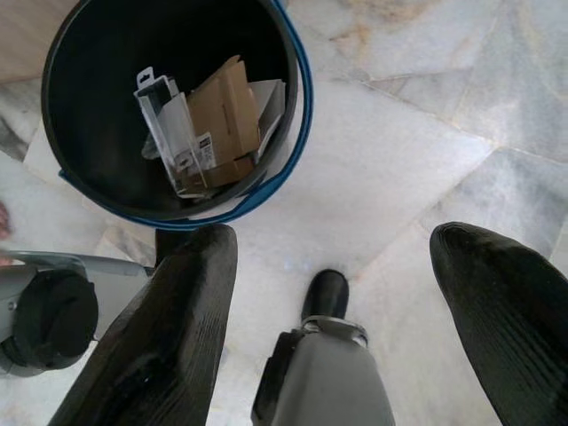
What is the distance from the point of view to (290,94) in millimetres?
370

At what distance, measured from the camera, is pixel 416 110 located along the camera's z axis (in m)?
0.602

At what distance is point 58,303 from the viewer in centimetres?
29.5

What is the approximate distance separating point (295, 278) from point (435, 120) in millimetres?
356

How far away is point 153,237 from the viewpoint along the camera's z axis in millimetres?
644

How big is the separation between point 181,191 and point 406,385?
480mm

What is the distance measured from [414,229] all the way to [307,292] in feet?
0.682

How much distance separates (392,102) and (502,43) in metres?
0.202

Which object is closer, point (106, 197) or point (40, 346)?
point (40, 346)

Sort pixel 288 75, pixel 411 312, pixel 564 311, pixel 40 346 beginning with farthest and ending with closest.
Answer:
1. pixel 411 312
2. pixel 288 75
3. pixel 40 346
4. pixel 564 311

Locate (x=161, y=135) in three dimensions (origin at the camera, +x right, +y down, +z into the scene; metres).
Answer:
(-0.156, -0.088, 0.457)

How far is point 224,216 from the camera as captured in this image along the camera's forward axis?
1.360ft

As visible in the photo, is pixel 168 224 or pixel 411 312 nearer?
pixel 168 224

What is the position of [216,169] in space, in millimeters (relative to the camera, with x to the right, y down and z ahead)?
(-82, -42, 440)

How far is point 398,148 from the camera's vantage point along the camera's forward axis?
603 mm

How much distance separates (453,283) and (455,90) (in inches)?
23.81

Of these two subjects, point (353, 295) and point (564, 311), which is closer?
point (564, 311)

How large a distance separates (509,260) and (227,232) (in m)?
0.064

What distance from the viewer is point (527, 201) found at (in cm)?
59.0

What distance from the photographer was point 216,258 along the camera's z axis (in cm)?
7.9

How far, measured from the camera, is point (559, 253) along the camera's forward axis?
0.586 meters

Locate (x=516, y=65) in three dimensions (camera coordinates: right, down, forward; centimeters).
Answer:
(38.5, -22.9, 59.0)

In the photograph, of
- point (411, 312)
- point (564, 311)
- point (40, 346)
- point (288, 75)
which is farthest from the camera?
point (411, 312)
